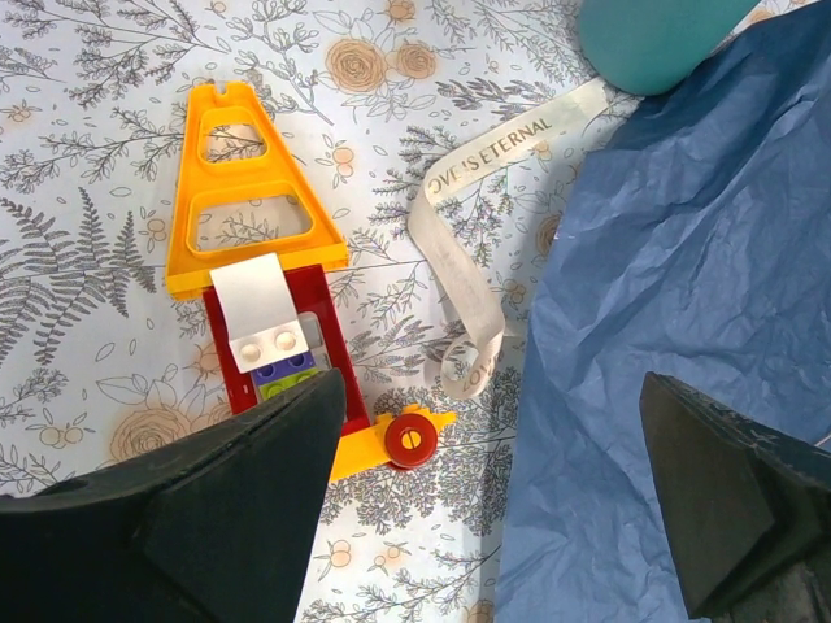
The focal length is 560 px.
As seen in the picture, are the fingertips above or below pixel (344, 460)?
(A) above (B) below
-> A
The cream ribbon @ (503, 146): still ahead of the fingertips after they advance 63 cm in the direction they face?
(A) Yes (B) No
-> B
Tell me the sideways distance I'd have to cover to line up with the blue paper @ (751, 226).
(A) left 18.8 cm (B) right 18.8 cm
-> B
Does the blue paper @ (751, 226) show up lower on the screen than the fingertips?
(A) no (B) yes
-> A
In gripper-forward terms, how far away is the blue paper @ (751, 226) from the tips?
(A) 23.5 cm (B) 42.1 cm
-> A
